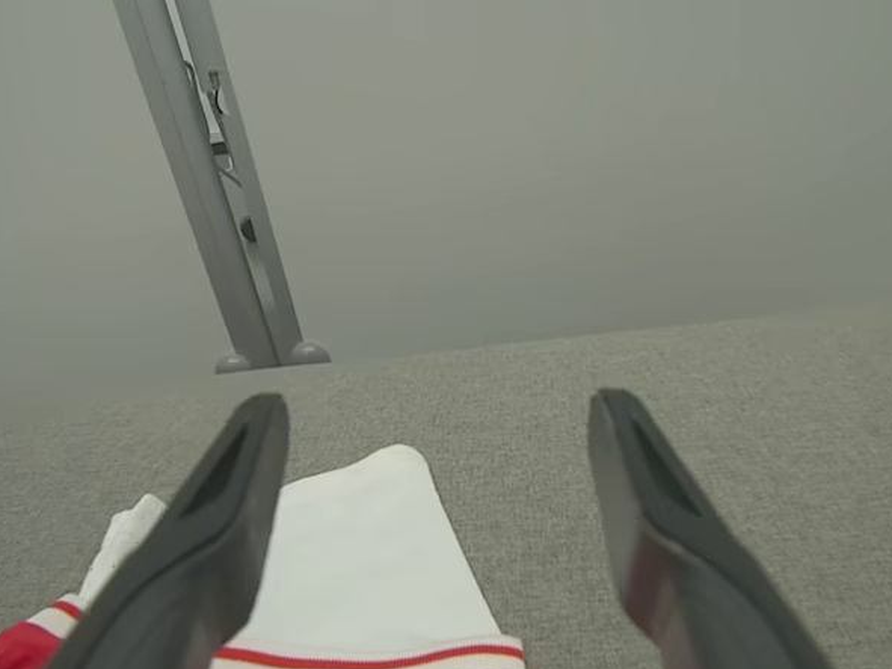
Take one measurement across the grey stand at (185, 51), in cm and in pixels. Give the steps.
True span ≈ 7.4 cm
Opposite edges: (136, 67), (219, 41)
Span in the image = √((219 − 136)² + (67 − 41)²) = 87 px
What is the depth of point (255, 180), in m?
0.664
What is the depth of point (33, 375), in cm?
77.8
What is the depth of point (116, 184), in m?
0.668
